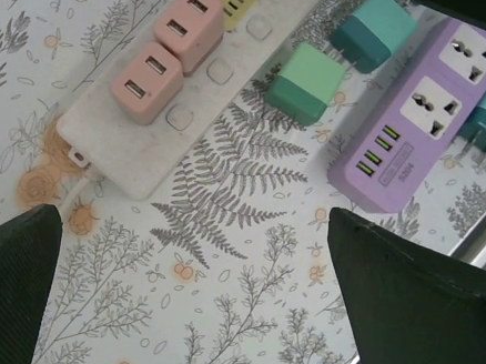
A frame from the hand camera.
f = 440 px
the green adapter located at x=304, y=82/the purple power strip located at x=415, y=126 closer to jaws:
The green adapter.
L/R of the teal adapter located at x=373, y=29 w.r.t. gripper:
Right.
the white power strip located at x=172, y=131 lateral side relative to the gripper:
Left.
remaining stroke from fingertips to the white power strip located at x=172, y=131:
11.9 cm.
